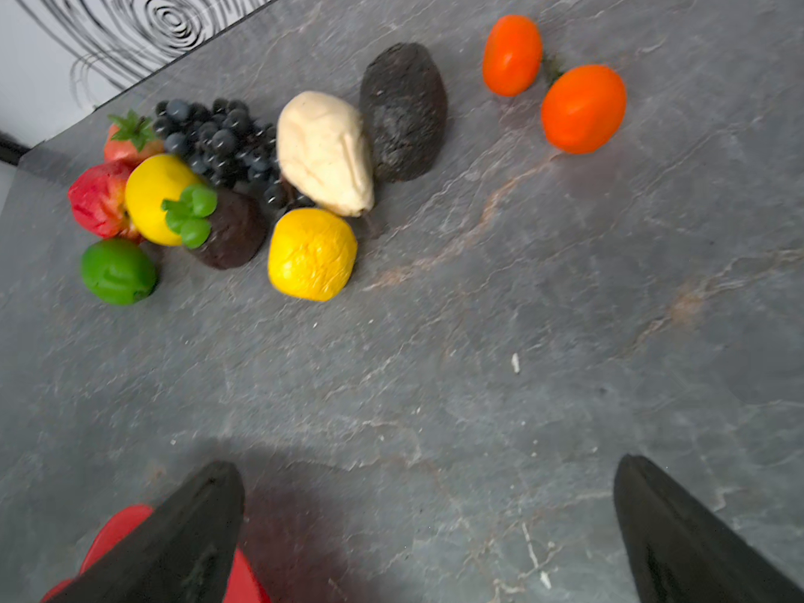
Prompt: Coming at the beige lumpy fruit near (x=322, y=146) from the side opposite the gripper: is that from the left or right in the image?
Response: Left.

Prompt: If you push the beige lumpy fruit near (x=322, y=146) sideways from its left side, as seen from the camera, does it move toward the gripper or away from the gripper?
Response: Toward the gripper.

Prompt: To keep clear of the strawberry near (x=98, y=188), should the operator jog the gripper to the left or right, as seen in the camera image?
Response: Right.

